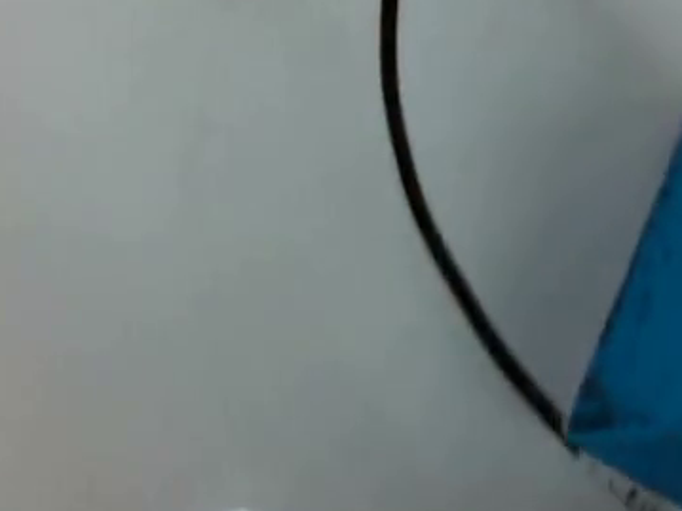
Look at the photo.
Find the real distance, not the image one, between pixel (341, 314) and pixel (529, 166). Reply in plain English. The distance separating pixel (341, 314) and pixel (529, 166) is roughly 32 mm.
Tell me how far into the scene pixel (341, 314) sits, measured from the camera. Reply in plain English. Pixel (341, 314) sits 132 mm from the camera.
depth from camera for pixel (133, 475)
Reply in plain English. Relative to the camera, pixel (133, 475) sits at a depth of 121 mm.
i need the depth for pixel (529, 166)
Reply in plain English. Pixel (529, 166) is at a depth of 146 mm.
How far is pixel (648, 479) from me, looking through this camera? Reply in plain English. From the viewpoint of this photo, pixel (648, 479) is 137 mm away.
Give the depth of pixel (124, 244) relative to the camera. Reply in plain English. In camera coordinates, pixel (124, 244) has a depth of 125 mm.
Pixel (133, 475) to pixel (361, 264), how far? Reply in plain English. The estimated distance from pixel (361, 264) to pixel (133, 475) is 35 mm.
